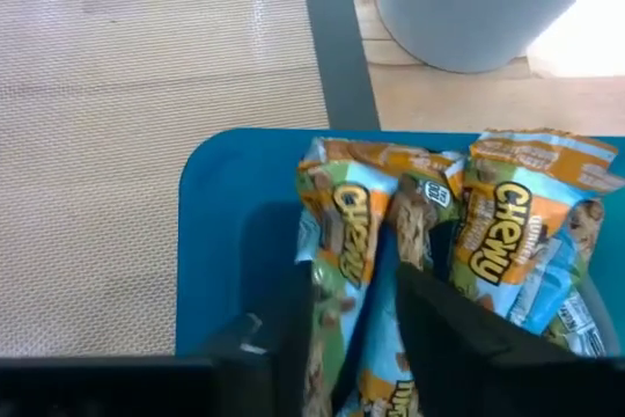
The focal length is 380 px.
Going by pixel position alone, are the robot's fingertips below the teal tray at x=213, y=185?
yes
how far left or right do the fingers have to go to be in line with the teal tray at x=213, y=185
left by 4.2 cm
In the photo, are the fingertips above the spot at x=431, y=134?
no
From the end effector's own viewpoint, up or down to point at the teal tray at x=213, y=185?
up
